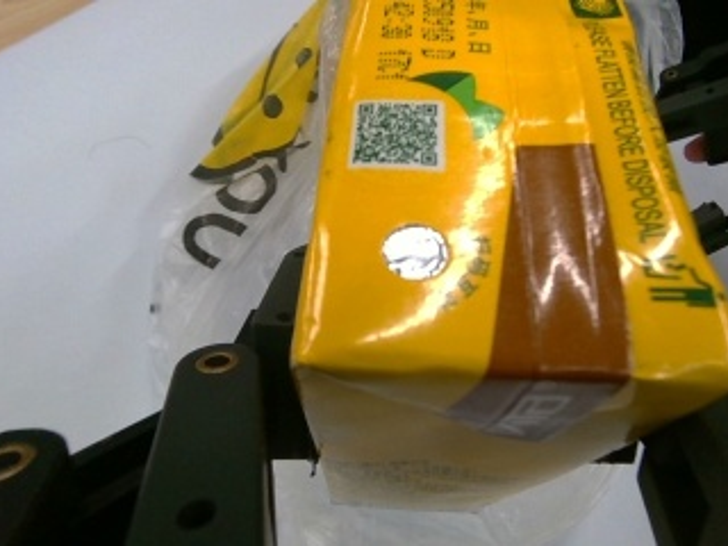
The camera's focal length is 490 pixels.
Q1. distance camera the yellow drink carton at <503, 228>
(a) 2.4 inches
(b) 4.0 inches
A1. a

Q2. Camera-to-point <94, 469> range?
(a) 4.7 inches
(b) 2.8 inches
A2. b

Q3. I want to know how far point <371, 417> is from the camera.
(a) 4.1 inches
(b) 6.5 inches
(c) 10.3 inches
(d) 2.6 inches
A3. d

Q4. How far is point <285, 96> from where the picture was taken?
(a) 4.7 inches
(b) 9.5 inches
(c) 2.3 inches
A4. b

